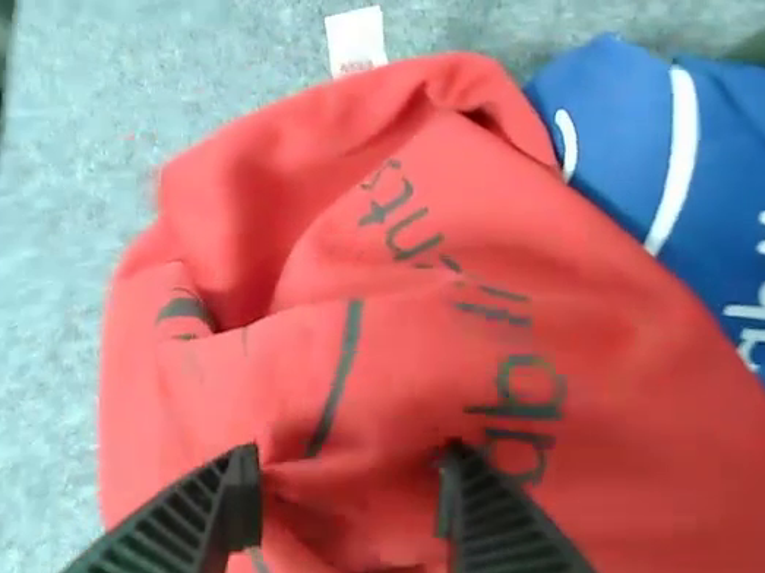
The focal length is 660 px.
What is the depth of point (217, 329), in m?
0.198
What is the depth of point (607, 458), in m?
0.134
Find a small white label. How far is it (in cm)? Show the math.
Pixel: (357, 41)
Opposite edges: (328, 47), (383, 35)
Span in pixels = √((383 − 328)² + (47 − 35)²) = 56 px
Real span ≈ 2.0 cm
Distance = focal length × real span ÷ span in pixels = 660 × 2.0 ÷ 56 = 23.6 cm
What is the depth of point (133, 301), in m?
0.226
